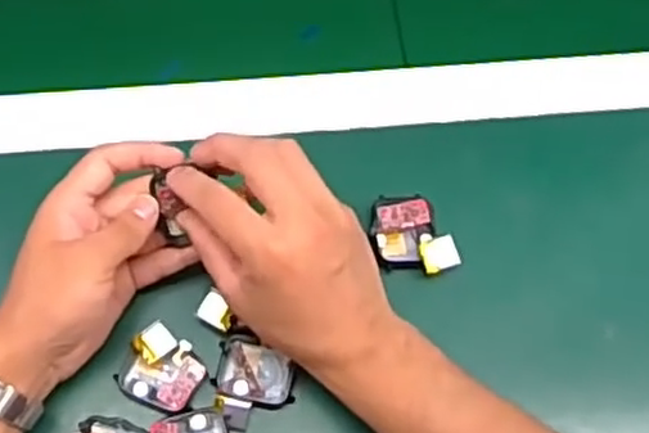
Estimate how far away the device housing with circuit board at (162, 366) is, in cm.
47.7
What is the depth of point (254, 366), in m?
0.472
